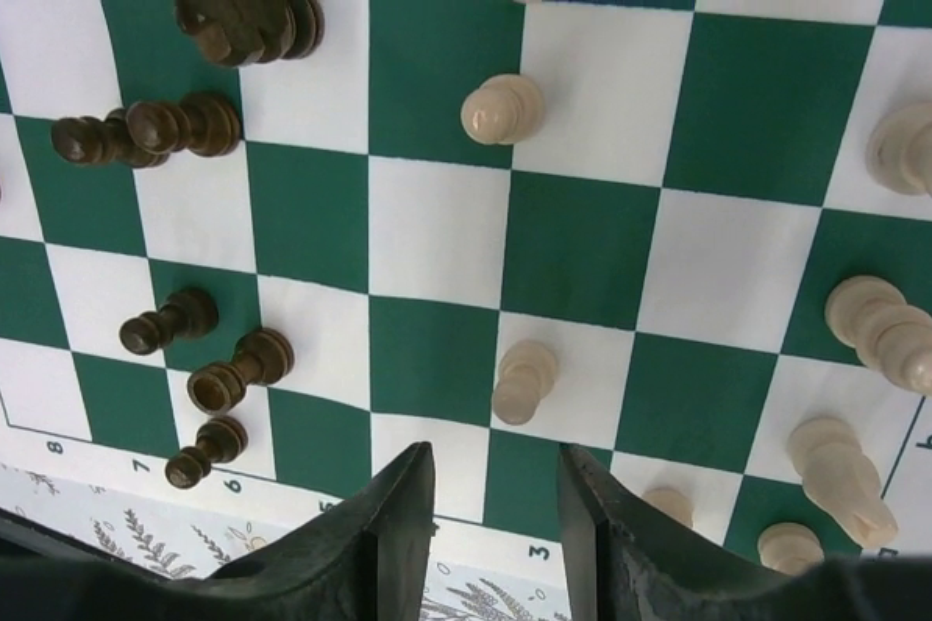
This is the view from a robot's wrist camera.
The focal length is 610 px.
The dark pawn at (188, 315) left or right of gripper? Left
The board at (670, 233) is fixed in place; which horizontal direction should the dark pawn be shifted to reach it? Right
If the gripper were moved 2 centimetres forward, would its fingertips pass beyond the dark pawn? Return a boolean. False
